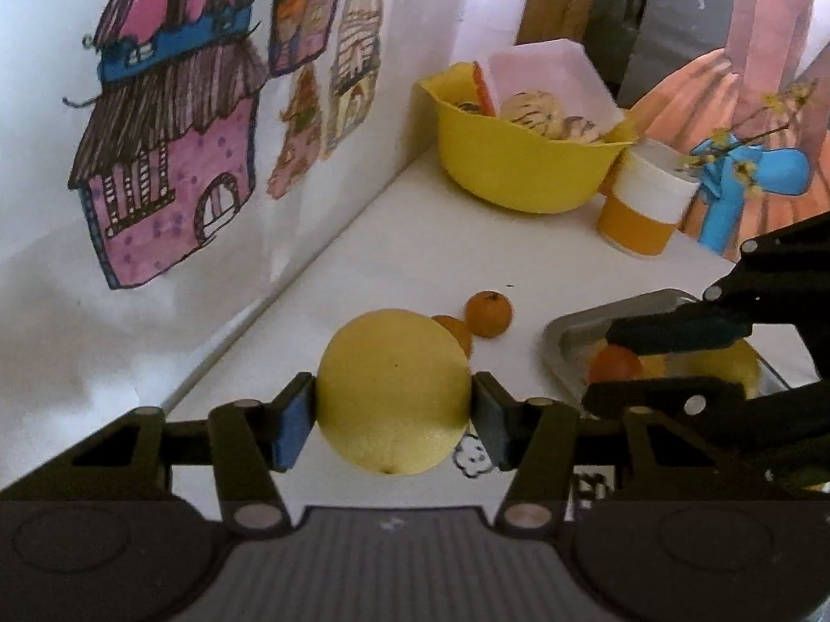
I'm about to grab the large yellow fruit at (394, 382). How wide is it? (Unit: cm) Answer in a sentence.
Measured across, the large yellow fruit at (394, 382) comes to 4.9 centimeters.

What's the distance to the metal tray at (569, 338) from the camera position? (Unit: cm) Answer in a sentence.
The metal tray at (569, 338) is at a depth of 27.2 centimeters.

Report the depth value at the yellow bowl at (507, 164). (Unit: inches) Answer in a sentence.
Looking through the camera, the yellow bowl at (507, 164) is about 14.4 inches away.

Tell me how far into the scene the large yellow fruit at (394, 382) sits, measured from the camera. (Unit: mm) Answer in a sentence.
The large yellow fruit at (394, 382) is at a depth of 134 millimeters.

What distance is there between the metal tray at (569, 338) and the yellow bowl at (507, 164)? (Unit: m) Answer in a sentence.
As the crow flies, the metal tray at (569, 338) to the yellow bowl at (507, 164) is 0.162 meters.

